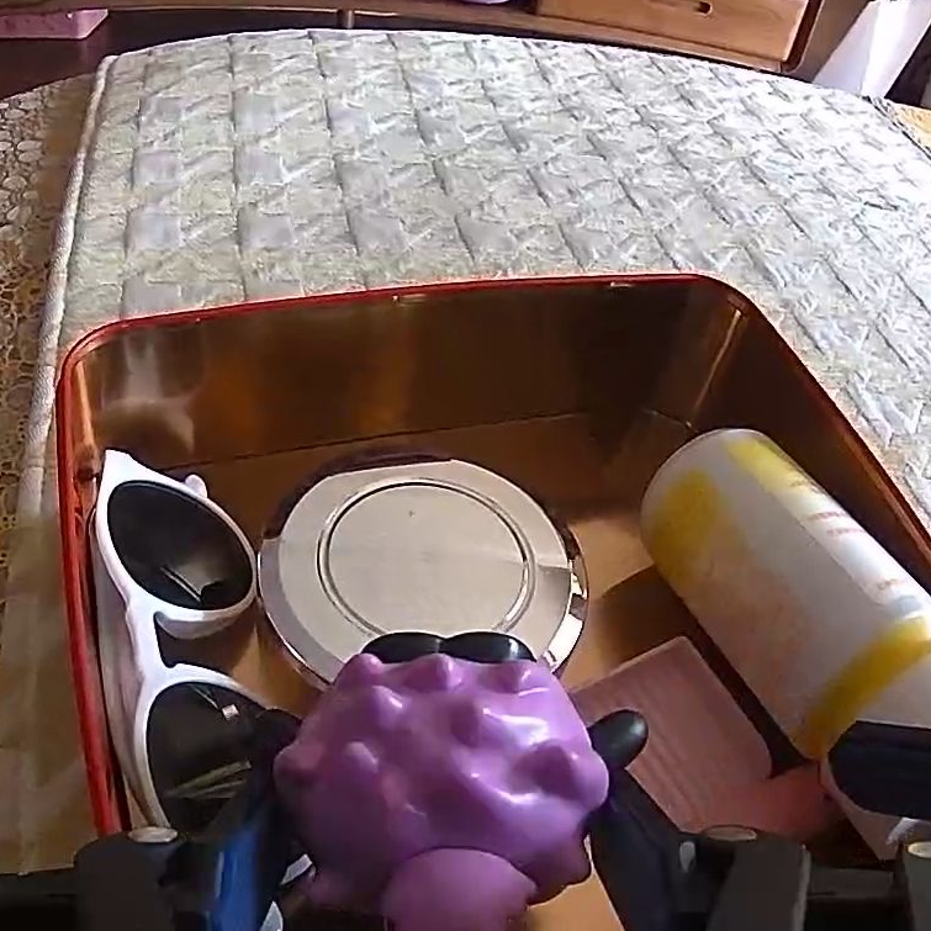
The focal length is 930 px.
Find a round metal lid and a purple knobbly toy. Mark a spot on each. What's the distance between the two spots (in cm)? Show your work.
Round metal lid: at (392, 545), depth: about 20.8 cm
Purple knobbly toy: at (440, 784), depth: about 12.3 cm
Gap across the image: about 3.6 cm
Depth gap = 20.8 - 12.3 = 8.5 cm
Straight-line distance = sqrt(gap across the image^2 + depth gap^2) = sqrt(3.6^2 + 8.5^2) = 9.2 cm
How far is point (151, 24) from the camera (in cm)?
154.3
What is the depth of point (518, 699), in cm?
13.0
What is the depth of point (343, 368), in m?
0.231
